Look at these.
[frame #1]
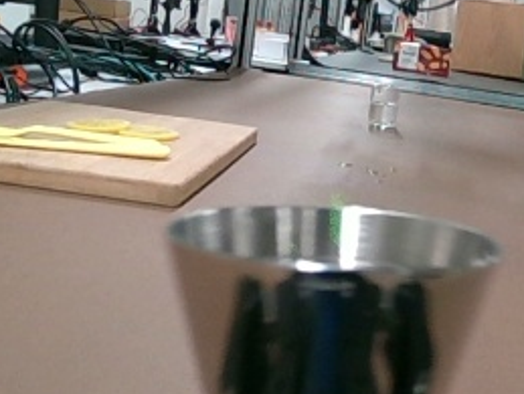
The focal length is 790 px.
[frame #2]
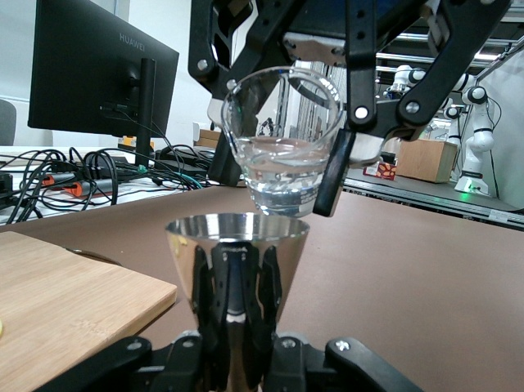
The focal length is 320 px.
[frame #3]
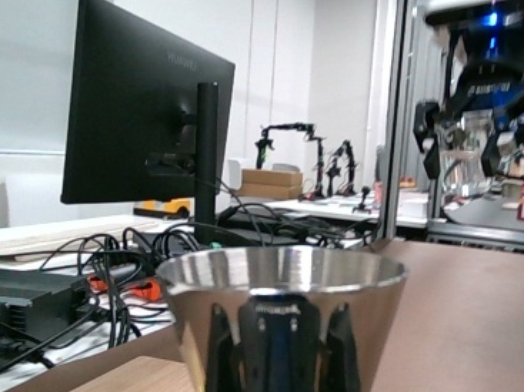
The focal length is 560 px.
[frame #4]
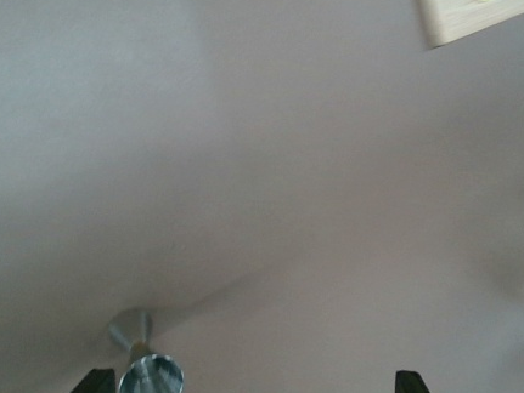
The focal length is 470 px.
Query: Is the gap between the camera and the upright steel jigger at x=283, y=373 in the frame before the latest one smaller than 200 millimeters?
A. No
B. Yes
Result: B
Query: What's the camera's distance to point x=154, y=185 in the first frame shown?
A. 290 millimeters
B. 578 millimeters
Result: B
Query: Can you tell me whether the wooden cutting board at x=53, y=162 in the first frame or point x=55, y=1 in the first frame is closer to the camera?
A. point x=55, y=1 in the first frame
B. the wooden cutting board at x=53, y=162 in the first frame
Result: B
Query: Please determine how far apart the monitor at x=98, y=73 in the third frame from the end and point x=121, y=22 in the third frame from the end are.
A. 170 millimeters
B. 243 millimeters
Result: A
